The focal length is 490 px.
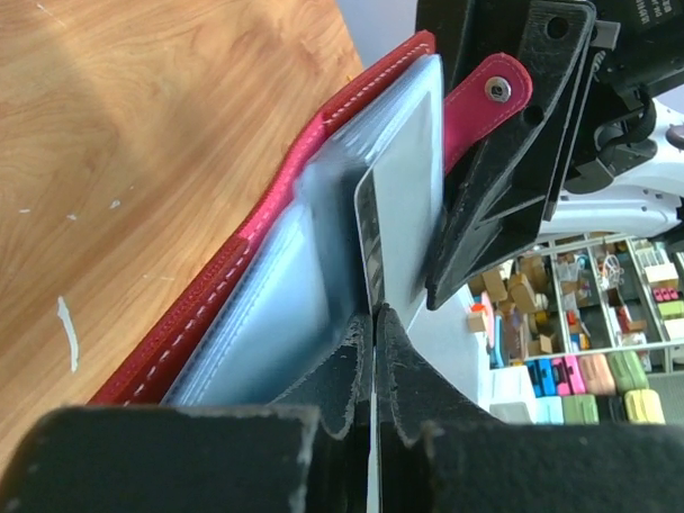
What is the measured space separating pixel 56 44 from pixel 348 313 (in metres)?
0.219

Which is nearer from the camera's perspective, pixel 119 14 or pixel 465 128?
pixel 465 128

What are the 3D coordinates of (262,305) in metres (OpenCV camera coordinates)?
(-0.016, 0.010, 0.099)

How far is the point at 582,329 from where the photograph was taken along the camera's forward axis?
4343 millimetres

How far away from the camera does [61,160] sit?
239 millimetres

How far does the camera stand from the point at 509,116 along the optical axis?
0.172 m

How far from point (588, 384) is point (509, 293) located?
102.5cm

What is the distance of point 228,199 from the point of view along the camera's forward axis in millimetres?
344

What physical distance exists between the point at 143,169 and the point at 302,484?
0.921ft

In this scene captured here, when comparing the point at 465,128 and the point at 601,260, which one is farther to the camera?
the point at 601,260

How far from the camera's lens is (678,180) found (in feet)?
1.247

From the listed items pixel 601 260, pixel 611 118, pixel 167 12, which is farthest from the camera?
pixel 601 260

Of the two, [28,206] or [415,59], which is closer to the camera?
[415,59]

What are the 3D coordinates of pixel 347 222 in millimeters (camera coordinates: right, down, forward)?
(1, -8, 119)

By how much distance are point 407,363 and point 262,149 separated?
32.6 cm

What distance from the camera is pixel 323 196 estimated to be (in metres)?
0.113

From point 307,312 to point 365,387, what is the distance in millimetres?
33

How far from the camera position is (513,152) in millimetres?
175

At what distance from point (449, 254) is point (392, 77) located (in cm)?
6.4

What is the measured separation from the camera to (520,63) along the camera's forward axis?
178 mm

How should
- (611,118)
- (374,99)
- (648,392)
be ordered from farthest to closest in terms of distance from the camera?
(648,392)
(611,118)
(374,99)

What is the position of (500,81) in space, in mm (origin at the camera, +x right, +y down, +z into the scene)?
(57, -63, 170)

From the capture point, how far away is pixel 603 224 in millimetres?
459
